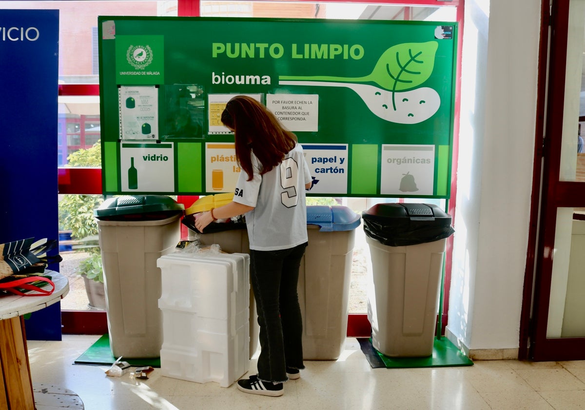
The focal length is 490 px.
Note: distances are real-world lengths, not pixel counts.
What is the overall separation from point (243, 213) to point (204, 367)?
97 centimetres

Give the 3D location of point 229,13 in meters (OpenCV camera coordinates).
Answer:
(-0.43, -1.32, 3.38)

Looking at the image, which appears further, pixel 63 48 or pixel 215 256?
pixel 63 48

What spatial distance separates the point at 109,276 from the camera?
10.2 feet

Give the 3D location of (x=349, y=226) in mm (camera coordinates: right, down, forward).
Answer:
(356, 133, 3062)

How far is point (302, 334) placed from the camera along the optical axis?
3.12 m

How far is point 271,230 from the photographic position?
2551 millimetres

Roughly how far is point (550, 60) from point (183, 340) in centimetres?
287

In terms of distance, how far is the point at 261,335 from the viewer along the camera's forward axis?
2.71 meters

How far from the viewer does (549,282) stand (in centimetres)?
321

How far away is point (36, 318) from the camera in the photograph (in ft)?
11.3

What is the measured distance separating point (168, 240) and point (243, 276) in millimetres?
617

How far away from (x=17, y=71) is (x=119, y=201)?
1.19 metres

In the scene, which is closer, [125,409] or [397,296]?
[125,409]

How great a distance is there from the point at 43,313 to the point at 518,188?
3.36 metres

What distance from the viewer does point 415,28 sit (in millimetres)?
3318

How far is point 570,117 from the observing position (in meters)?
3.15

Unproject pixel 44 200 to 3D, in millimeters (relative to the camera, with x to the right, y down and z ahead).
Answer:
(-1712, -29, 3367)

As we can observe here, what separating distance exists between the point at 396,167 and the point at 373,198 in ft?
0.98

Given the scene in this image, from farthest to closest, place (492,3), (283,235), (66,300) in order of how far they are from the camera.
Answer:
(66,300)
(492,3)
(283,235)

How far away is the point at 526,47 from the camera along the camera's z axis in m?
3.10

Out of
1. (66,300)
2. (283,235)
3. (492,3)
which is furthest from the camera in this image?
(66,300)

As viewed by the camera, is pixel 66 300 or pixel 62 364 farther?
pixel 66 300
